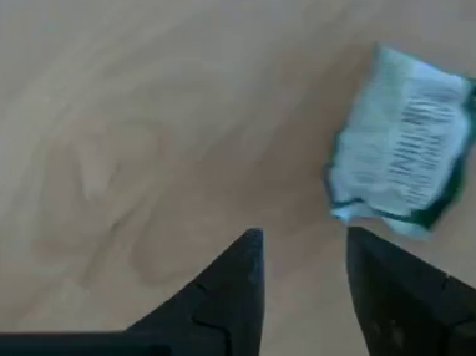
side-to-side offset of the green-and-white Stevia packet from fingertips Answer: 2.7 cm right.
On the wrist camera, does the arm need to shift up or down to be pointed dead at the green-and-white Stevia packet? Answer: Up.
